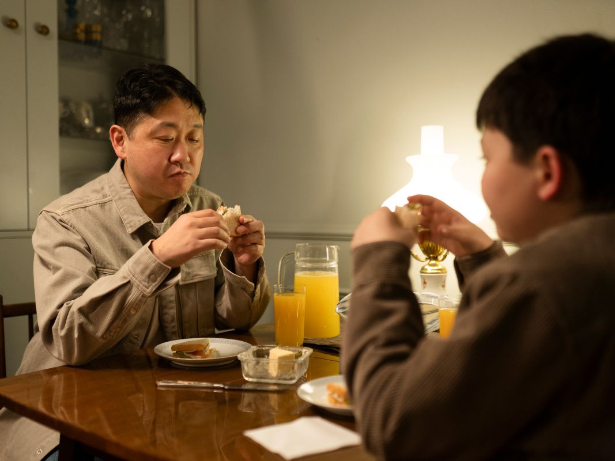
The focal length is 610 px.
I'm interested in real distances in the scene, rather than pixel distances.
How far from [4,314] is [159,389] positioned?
753 mm

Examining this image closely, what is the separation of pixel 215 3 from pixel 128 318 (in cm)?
199

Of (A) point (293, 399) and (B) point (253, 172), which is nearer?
(A) point (293, 399)

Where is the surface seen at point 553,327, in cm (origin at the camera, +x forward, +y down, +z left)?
(54, 9, -22)

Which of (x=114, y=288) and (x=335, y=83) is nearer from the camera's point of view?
(x=114, y=288)

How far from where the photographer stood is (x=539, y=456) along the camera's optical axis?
57cm

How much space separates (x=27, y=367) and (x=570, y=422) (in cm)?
136

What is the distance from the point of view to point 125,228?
1619 mm

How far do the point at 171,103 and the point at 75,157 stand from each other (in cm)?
107

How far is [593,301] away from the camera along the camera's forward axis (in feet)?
1.77

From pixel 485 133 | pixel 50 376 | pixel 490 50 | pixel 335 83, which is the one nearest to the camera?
pixel 485 133

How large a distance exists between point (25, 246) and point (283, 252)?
3.40ft

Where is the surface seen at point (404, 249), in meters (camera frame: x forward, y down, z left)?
(0.71, 0.02, -0.11)

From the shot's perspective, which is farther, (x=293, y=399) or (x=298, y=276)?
(x=298, y=276)

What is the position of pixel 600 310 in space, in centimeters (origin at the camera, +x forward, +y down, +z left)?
(54, 7, -26)

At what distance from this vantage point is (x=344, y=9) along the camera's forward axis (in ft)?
7.78

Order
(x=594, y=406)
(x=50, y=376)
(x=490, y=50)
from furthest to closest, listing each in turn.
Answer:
(x=490, y=50) → (x=50, y=376) → (x=594, y=406)

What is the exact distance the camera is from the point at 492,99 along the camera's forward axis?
701mm

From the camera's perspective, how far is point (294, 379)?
1151 millimetres

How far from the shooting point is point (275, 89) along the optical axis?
265 centimetres

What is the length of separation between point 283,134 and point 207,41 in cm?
69

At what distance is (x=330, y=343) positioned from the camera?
1516mm

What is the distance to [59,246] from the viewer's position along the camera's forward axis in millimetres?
1483
